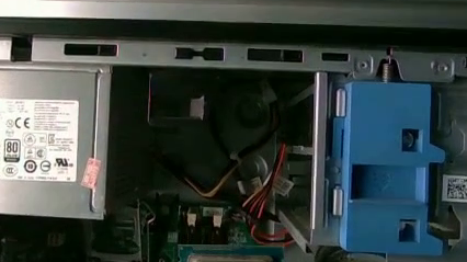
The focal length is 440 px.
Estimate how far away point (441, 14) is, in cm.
37.3
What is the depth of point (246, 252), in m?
0.157
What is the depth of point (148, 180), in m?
0.346
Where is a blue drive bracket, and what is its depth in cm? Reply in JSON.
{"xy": [385, 150], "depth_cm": 20.6}
